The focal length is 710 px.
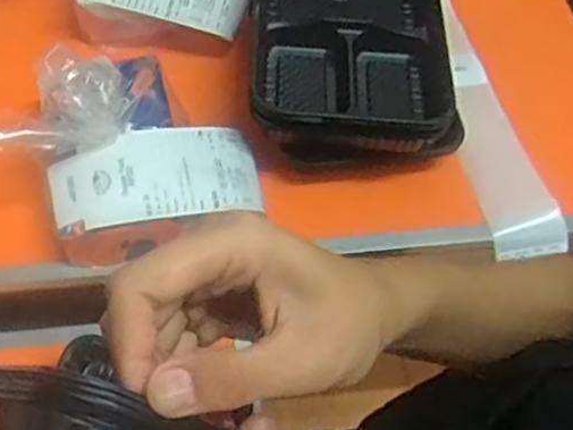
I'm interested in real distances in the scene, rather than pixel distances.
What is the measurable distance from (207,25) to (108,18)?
103 mm

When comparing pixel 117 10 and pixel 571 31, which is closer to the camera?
pixel 117 10

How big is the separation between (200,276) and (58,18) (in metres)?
0.564

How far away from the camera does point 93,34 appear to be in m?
0.712

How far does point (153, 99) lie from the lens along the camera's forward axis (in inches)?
24.65

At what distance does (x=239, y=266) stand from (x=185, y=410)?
0.051 metres

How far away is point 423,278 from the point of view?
1.086 ft

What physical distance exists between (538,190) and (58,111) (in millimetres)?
440

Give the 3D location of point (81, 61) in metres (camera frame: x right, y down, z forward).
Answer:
(-0.168, -0.125, 0.553)

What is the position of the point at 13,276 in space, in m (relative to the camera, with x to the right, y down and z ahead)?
(-0.238, 0.055, 0.597)

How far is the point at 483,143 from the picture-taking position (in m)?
0.708

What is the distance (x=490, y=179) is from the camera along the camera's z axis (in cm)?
70.6

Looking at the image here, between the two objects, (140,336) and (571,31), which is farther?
(571,31)

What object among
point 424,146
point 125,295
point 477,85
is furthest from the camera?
point 477,85

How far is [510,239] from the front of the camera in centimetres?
66.7

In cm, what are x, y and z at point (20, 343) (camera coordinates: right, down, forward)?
(-25.7, 12.5, 66.9)

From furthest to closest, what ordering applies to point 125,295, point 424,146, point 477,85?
point 477,85, point 424,146, point 125,295

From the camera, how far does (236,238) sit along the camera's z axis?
25.7 centimetres

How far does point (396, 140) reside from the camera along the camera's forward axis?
608 millimetres

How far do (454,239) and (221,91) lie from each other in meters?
0.272

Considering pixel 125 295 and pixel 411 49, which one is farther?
pixel 411 49

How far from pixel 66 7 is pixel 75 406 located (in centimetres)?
60.1

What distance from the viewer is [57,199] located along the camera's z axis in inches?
22.71
